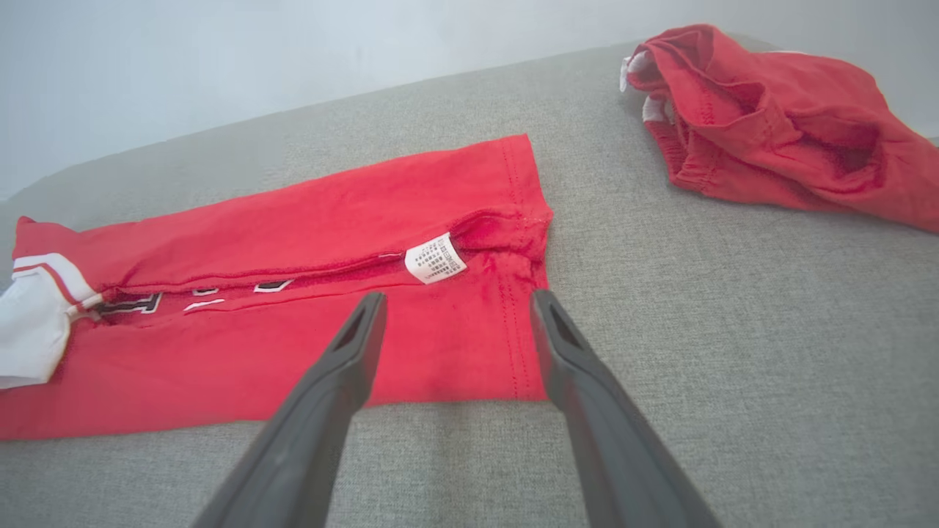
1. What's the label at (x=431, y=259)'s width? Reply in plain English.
A grasp on the label at (x=431, y=259) requires a jaw opening of about 25mm.
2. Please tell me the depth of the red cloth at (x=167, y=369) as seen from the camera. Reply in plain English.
The red cloth at (x=167, y=369) is at a depth of 188mm.
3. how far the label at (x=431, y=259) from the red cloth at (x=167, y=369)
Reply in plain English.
The label at (x=431, y=259) and the red cloth at (x=167, y=369) sit about 153mm from each other.
